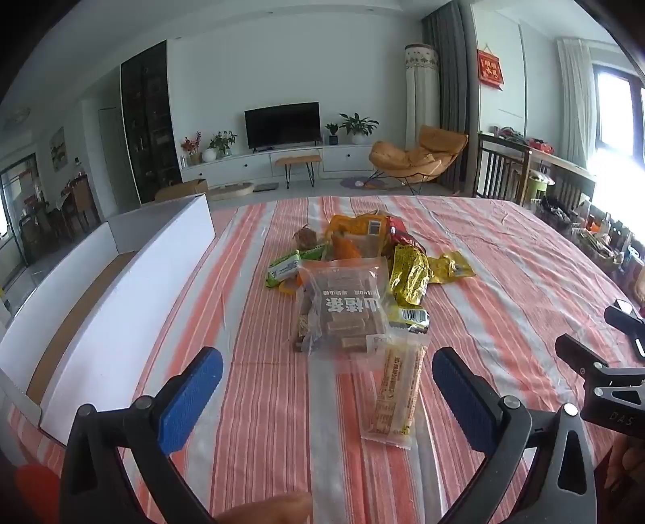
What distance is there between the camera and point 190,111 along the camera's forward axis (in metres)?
2.210

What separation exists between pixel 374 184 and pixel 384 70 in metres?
1.558

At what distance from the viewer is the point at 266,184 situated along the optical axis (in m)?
2.702

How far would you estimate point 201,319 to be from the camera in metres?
0.303

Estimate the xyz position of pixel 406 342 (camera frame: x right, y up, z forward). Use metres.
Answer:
(0.075, -0.060, 0.215)

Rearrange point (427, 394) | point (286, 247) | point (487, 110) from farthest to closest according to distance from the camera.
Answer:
point (487, 110), point (286, 247), point (427, 394)

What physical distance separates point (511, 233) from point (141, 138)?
12.337 feet

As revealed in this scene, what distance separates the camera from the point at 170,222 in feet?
1.082

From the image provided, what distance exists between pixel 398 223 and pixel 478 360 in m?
0.243

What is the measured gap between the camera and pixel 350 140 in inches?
102.96

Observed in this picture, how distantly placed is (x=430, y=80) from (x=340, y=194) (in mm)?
1732

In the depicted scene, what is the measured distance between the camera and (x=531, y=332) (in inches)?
9.51

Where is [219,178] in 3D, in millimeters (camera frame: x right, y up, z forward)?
(-1295, 1193, 2655)

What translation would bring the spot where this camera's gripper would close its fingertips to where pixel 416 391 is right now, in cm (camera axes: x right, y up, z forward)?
(7.8, -6.4, 5.7)

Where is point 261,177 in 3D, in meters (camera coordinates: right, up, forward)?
(-0.756, 1.161, 2.672)

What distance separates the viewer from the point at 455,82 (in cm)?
169.8

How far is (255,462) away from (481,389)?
0.187 m

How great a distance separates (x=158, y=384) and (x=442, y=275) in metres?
0.401

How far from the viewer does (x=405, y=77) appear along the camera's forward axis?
7.032 ft

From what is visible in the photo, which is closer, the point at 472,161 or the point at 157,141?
the point at 472,161

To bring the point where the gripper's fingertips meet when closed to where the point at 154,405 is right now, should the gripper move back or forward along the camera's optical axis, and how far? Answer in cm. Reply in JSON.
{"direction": "back", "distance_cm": 7.4}

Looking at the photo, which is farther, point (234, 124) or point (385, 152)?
point (234, 124)

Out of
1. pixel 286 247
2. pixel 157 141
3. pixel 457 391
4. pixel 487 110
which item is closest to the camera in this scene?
pixel 457 391

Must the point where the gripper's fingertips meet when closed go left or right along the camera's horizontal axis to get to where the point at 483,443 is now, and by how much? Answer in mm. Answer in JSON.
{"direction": "right", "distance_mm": 49}

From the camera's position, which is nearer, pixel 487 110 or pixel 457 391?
pixel 457 391

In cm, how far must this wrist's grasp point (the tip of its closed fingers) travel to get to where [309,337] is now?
11.2

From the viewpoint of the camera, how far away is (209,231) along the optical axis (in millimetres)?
472
